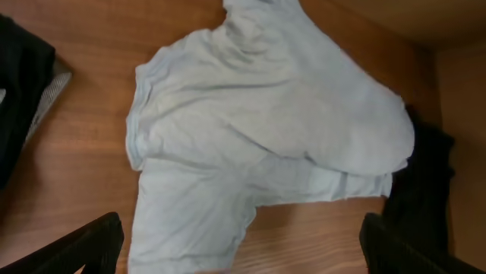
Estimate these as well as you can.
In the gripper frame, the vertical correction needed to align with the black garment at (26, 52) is 4.3cm up.
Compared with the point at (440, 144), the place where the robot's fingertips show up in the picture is lower.
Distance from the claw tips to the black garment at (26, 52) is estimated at 26.0cm.
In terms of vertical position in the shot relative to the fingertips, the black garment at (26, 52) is further up.
